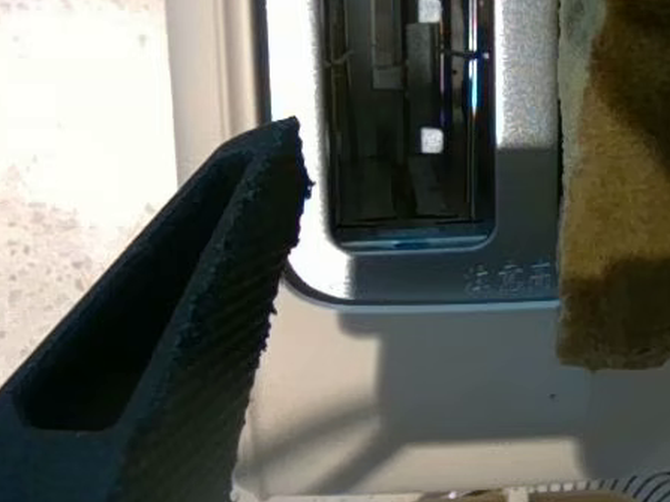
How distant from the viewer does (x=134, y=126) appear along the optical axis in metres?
0.327

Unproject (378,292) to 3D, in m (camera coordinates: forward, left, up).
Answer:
(0.178, -0.009, -0.007)

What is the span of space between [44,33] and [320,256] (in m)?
0.181

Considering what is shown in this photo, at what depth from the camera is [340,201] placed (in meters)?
0.176

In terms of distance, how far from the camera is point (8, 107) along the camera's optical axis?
32.8 centimetres

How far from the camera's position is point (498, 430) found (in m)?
0.185

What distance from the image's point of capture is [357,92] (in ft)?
0.552

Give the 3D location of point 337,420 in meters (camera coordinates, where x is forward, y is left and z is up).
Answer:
(0.186, -0.001, -0.032)

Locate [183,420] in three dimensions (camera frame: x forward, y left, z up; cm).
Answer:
(9.4, 1.3, -1.5)

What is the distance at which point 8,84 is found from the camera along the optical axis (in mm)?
326

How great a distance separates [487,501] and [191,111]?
0.340 ft

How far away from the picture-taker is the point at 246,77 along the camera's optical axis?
0.169 metres

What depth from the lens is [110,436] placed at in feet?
0.273

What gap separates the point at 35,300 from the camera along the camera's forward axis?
0.347 m
